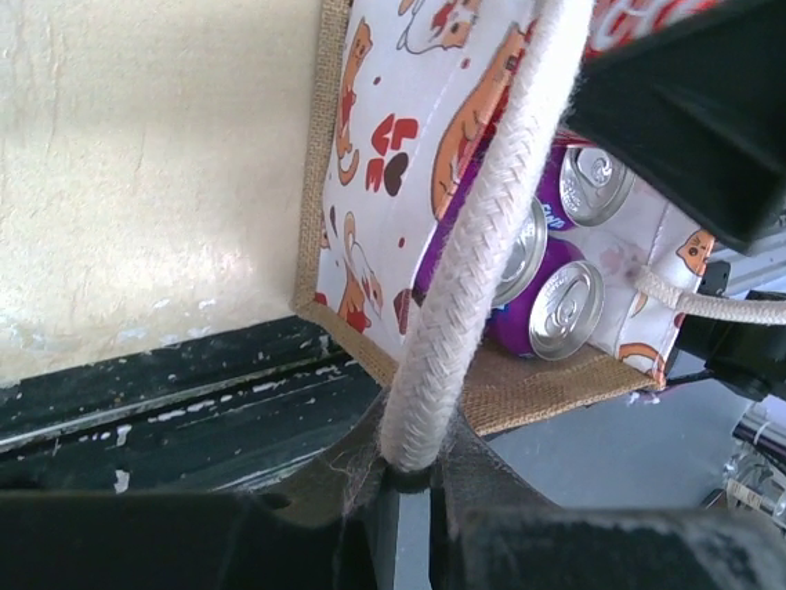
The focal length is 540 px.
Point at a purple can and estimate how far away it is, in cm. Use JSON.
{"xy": [550, 321], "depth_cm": 26.2}
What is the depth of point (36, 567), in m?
0.031
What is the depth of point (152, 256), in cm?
25.6
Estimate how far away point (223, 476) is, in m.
0.314
